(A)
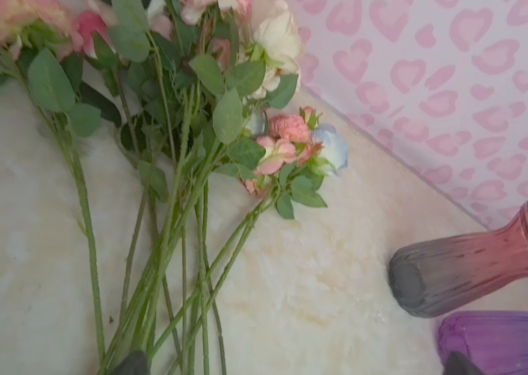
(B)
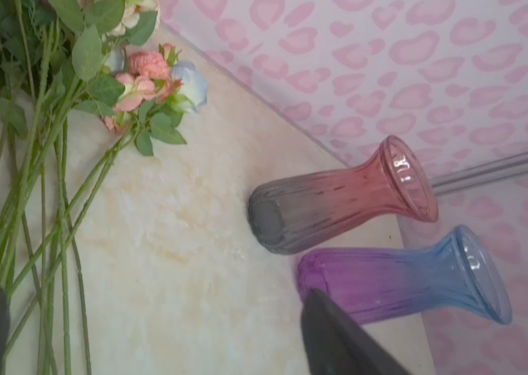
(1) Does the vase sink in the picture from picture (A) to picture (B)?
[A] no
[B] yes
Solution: A
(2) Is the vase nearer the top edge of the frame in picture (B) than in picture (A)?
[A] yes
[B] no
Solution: A
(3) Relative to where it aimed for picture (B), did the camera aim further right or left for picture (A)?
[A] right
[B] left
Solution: B
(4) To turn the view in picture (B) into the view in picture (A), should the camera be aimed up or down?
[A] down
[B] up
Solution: B
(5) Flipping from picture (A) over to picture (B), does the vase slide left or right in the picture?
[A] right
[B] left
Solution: B
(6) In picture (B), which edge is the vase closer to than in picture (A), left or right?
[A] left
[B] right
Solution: A
